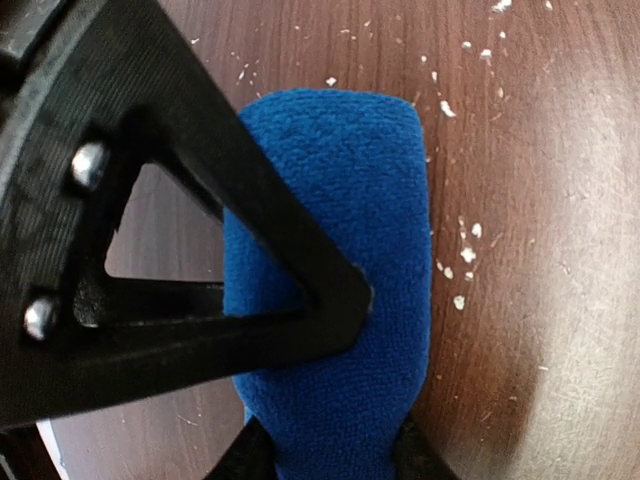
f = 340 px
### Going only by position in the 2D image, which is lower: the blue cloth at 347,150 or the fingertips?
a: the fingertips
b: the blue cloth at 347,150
a

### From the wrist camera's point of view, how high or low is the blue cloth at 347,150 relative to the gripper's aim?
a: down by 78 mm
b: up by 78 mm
b

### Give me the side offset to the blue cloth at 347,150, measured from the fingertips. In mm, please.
Right by 3 mm

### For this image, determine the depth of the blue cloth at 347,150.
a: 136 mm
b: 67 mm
b

